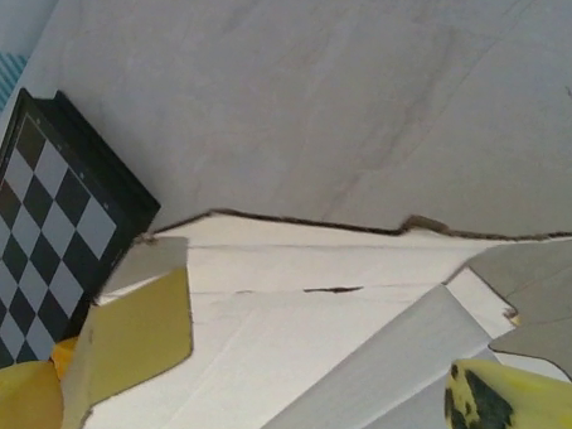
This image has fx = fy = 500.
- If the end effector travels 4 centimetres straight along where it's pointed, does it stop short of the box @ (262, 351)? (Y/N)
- Y
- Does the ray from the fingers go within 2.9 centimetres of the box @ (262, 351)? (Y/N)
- N
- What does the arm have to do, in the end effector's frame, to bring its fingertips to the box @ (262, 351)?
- right by 0.6 centimetres, down by 6.7 centimetres, forward by 8.1 centimetres
